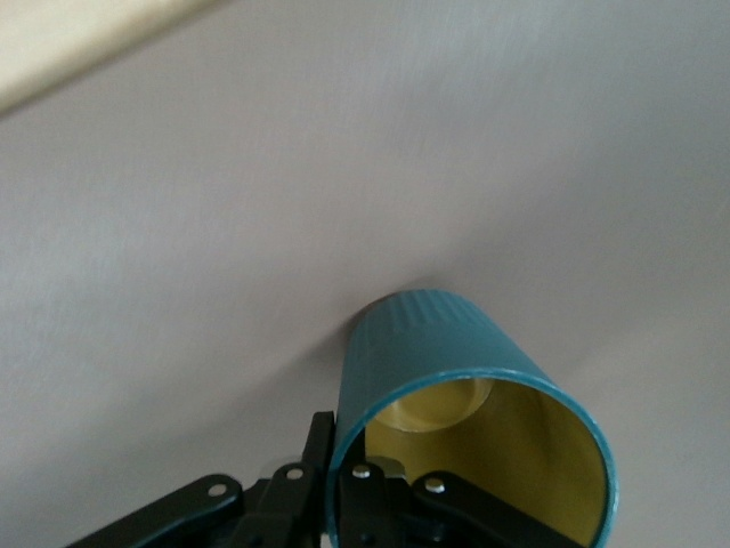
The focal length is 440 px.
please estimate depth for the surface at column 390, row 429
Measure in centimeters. I'd estimate 20.4 cm.
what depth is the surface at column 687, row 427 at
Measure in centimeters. 24.3 cm.
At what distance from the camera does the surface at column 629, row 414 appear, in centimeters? Around 23.8 cm.
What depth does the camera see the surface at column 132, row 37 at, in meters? 0.168 m from the camera.
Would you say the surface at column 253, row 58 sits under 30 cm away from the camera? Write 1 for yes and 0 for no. 1
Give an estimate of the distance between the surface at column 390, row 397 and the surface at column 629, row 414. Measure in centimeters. Roughly 18.8 cm.
